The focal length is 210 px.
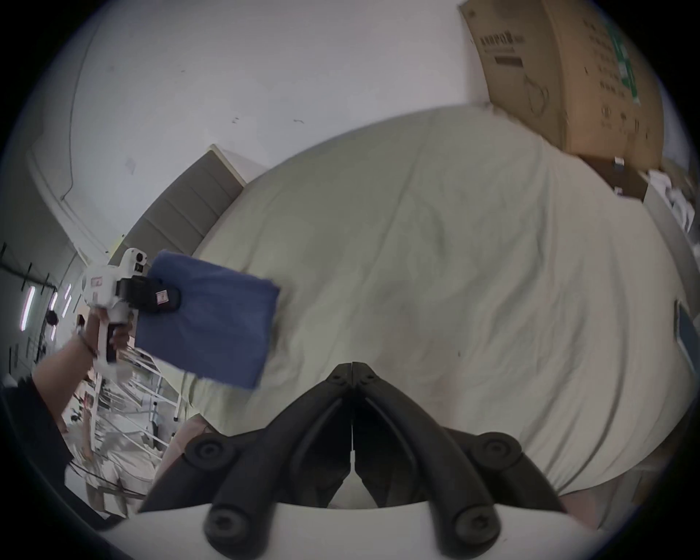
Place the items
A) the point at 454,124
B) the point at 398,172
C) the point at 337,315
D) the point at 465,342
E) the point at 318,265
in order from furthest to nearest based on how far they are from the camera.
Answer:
the point at 454,124 → the point at 398,172 → the point at 318,265 → the point at 337,315 → the point at 465,342

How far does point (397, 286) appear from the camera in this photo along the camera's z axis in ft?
0.841

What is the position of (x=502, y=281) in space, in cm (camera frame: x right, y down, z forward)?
(17.6, 0.1, 19.7)

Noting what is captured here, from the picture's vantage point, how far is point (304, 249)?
1.266ft

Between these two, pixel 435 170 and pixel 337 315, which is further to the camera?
pixel 435 170

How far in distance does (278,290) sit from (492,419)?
342mm

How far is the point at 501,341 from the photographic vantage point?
0.167 m

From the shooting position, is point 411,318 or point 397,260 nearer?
point 411,318

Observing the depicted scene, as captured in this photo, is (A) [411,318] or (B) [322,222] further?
(B) [322,222]

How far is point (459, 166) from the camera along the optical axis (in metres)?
0.341

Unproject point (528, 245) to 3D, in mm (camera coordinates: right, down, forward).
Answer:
(231, -44, 199)

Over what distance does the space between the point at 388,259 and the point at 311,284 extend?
12.5 centimetres

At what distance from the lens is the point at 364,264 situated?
11.79 inches

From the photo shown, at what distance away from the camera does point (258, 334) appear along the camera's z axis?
0.284m

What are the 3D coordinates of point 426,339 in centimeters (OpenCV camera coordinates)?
(8.1, 6.3, 20.6)

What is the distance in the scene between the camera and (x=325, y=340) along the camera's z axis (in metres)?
0.257

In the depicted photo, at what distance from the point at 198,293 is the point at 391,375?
0.947ft

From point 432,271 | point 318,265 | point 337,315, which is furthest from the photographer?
point 318,265

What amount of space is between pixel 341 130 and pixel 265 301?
3.197 feet

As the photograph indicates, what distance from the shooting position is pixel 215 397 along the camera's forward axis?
0.278 m

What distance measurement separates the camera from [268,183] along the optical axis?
0.869 metres

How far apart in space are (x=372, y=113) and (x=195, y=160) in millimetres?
1260

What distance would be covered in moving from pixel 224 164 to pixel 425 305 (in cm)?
143.7
